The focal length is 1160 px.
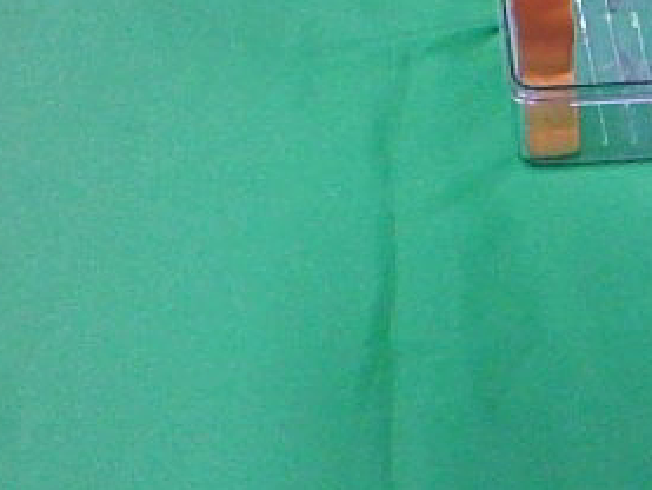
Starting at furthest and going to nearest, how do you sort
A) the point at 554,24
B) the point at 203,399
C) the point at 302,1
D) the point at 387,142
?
the point at 302,1
the point at 387,142
the point at 203,399
the point at 554,24

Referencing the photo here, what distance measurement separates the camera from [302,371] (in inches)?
15.80

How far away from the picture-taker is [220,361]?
16.03 inches

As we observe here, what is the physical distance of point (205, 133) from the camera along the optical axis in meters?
0.465

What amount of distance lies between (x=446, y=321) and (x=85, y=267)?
0.436ft

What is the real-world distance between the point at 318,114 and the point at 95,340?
4.83 inches

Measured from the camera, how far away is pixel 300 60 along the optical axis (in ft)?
1.582

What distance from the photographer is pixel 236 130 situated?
0.464 meters

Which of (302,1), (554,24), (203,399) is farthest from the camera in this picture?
(302,1)

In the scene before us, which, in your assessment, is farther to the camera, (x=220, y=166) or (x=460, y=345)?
(x=220, y=166)

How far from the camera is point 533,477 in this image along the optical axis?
37.2cm

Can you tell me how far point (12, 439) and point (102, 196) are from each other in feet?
0.321

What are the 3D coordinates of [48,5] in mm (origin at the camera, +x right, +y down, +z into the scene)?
(-121, -105, 515)

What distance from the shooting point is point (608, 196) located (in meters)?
0.427

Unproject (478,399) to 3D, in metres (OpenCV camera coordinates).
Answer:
(0.051, 0.051, 0.389)

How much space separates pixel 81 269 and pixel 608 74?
0.218m

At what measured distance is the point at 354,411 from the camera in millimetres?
392

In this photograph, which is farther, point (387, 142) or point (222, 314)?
point (387, 142)

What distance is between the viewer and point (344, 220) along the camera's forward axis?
17.10 inches

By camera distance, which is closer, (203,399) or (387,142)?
(203,399)

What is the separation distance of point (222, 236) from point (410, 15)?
13.1 centimetres

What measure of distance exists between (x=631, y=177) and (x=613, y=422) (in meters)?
0.100

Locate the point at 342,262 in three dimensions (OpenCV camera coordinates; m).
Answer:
(0.006, 0.006, 0.424)
